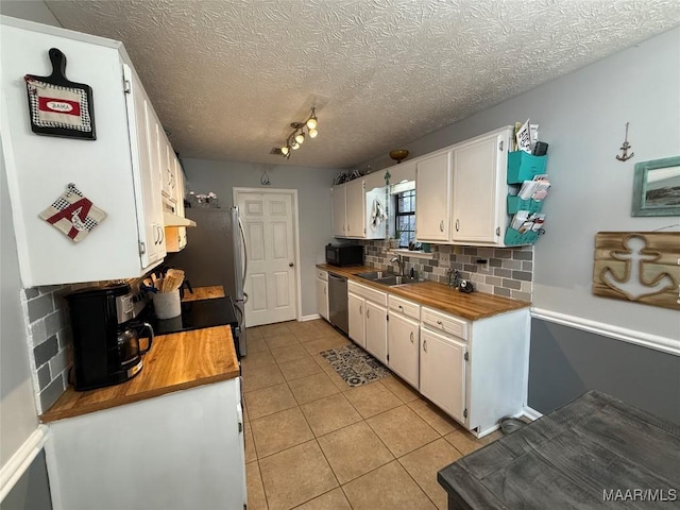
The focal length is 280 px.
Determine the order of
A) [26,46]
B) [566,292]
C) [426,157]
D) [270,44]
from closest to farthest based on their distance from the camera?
[26,46], [270,44], [566,292], [426,157]

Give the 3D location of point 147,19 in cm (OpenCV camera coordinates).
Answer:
(-86, -104, 122)

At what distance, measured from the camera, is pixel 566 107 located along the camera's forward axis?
5.96 ft

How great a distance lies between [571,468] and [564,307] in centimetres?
142

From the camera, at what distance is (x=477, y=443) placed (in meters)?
1.91

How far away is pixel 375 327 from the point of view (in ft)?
9.57

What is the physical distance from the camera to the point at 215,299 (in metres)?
2.57

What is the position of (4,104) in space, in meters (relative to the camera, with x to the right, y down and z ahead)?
(-1.01, -0.45, 0.83)

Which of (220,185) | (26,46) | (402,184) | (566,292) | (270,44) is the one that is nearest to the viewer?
(26,46)

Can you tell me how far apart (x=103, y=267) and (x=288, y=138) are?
88.7 inches

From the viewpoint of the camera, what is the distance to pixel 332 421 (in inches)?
85.1

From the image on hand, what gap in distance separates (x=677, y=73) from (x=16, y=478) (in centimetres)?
309

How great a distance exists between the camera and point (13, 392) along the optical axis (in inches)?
32.0

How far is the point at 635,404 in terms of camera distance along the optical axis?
5.20ft

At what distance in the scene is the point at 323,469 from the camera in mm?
1743

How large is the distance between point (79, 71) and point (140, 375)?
118 cm

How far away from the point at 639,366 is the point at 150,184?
270 cm

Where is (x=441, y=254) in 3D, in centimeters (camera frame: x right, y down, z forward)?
(104, -1, 282)

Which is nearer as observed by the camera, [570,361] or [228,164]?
[570,361]

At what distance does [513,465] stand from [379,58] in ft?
6.22

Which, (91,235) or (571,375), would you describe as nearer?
(91,235)

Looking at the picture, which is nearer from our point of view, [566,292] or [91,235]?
[91,235]

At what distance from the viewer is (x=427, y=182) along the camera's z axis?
2.53 metres
